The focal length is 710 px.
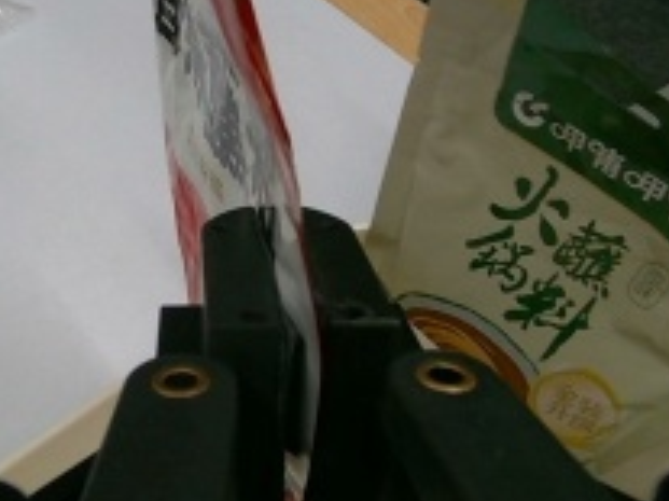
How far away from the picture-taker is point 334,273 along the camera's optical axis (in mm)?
91

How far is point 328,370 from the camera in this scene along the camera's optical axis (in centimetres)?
7.9

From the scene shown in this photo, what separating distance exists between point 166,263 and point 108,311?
37 mm

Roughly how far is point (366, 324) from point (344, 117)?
0.336m

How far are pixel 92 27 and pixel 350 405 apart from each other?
406mm

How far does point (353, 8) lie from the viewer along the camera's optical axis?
1.624 ft

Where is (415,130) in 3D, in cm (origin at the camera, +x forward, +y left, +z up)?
(25.4, -2.7, 4.2)

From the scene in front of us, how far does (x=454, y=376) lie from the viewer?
7.7cm

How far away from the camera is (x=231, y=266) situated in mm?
92

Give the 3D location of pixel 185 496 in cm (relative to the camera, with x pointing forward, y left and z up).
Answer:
(5.6, 1.2, -2.0)

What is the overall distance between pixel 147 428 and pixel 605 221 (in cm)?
18.8

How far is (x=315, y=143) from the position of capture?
1.282 ft

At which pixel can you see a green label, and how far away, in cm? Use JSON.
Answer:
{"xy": [576, 266], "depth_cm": 23.7}

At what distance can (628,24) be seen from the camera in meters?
1.646

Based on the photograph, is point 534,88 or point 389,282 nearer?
point 534,88

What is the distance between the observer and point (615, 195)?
216mm

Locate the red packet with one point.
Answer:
[208, 105]

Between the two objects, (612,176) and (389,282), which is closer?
(612,176)

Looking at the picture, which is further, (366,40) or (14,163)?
(366,40)
